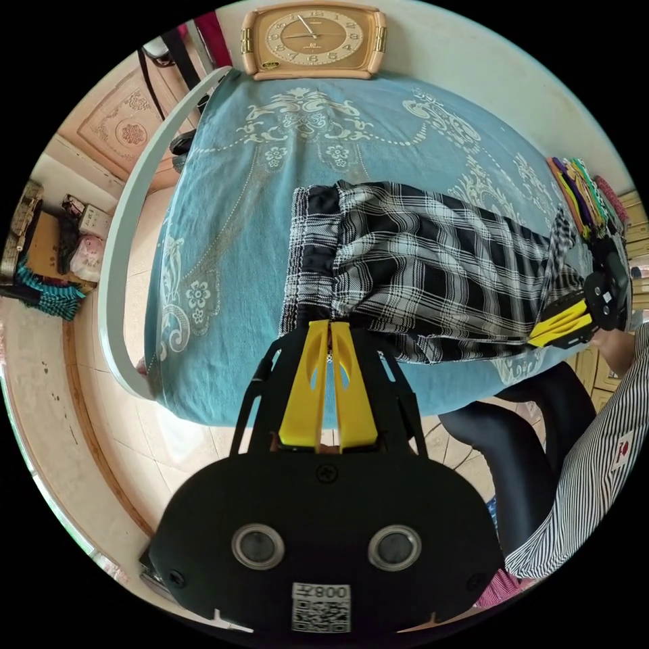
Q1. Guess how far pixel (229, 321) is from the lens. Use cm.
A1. approx. 24.1 cm

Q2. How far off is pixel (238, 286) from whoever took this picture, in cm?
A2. approx. 24.2 cm

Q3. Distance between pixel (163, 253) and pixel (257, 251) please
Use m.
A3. approx. 0.182 m

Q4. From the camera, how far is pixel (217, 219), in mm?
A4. approx. 239 mm

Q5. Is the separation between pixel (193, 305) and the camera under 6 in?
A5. no

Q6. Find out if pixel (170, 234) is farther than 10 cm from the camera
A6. yes

